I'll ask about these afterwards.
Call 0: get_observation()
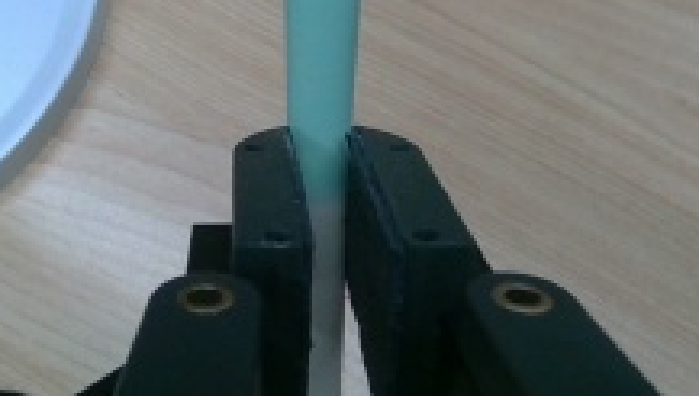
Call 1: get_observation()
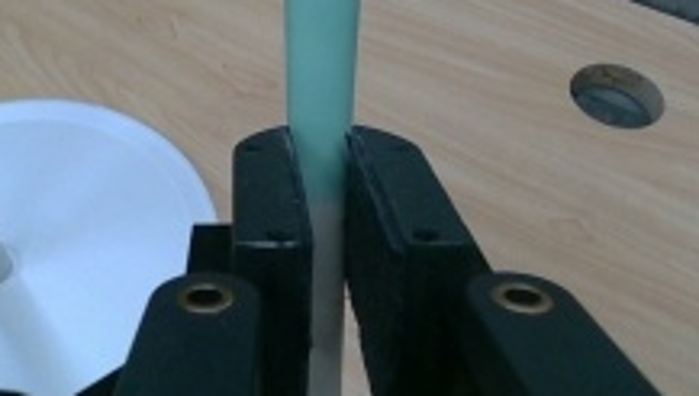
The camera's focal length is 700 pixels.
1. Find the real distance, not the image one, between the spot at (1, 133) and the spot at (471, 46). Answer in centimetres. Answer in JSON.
{"result_cm": 27.0}
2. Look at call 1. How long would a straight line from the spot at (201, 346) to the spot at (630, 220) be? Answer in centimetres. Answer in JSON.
{"result_cm": 32.7}
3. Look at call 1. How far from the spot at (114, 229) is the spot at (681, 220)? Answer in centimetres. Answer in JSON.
{"result_cm": 26.9}
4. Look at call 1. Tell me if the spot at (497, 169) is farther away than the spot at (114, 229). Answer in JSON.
{"result": true}
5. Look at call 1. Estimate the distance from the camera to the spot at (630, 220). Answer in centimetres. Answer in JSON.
{"result_cm": 35.6}
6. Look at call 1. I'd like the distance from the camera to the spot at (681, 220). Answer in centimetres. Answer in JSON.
{"result_cm": 35.8}
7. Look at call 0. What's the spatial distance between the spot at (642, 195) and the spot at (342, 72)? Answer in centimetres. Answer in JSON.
{"result_cm": 17.1}
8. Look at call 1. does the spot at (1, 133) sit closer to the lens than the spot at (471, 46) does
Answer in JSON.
{"result": true}
